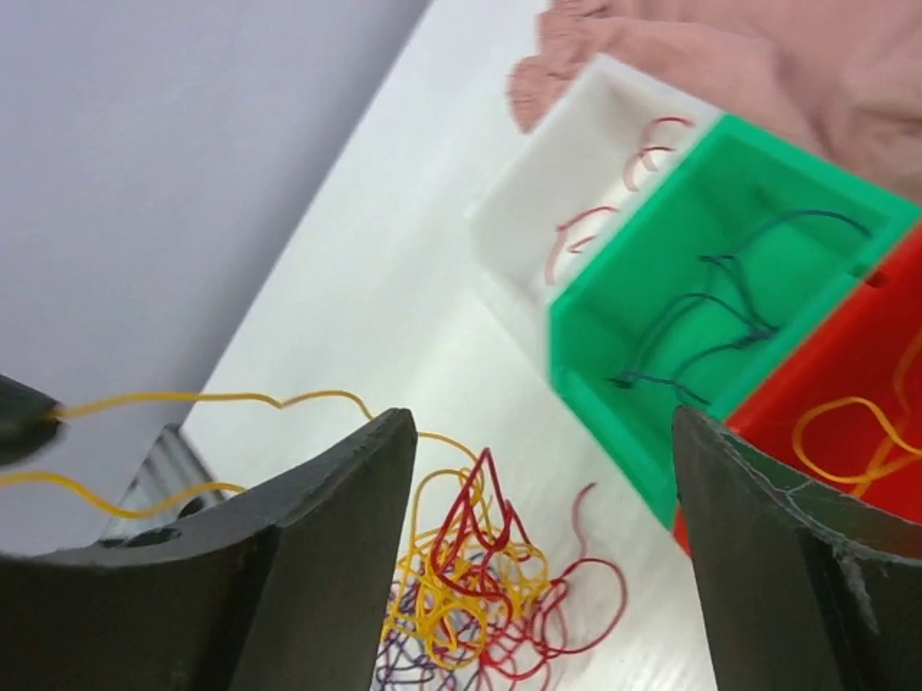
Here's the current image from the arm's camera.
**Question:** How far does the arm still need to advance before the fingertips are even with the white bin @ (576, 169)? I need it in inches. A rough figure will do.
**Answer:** About 12 in

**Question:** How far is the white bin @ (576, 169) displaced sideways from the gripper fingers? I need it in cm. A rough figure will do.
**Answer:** 2 cm to the right

